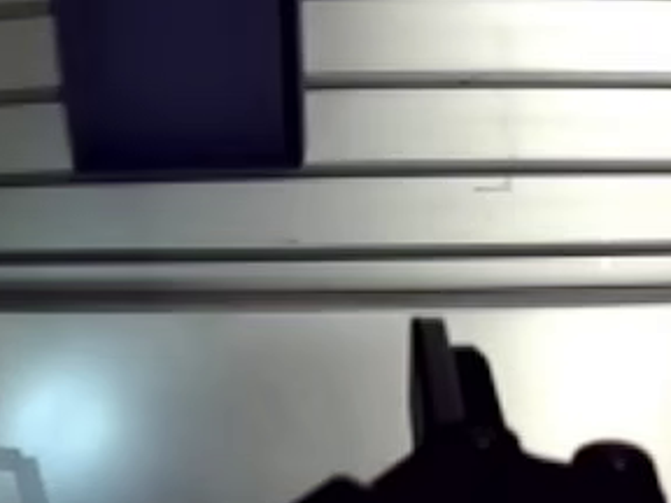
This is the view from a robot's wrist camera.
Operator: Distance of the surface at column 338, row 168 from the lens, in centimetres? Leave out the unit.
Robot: 49.7
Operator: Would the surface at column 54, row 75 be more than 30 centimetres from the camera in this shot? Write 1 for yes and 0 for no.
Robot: 1
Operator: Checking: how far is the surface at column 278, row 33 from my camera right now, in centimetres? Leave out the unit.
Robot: 45.8
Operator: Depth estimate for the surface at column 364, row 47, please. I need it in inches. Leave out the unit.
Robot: 18.3
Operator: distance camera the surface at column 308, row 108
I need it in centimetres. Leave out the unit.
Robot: 48.0
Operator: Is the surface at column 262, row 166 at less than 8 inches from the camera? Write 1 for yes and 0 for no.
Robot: 0
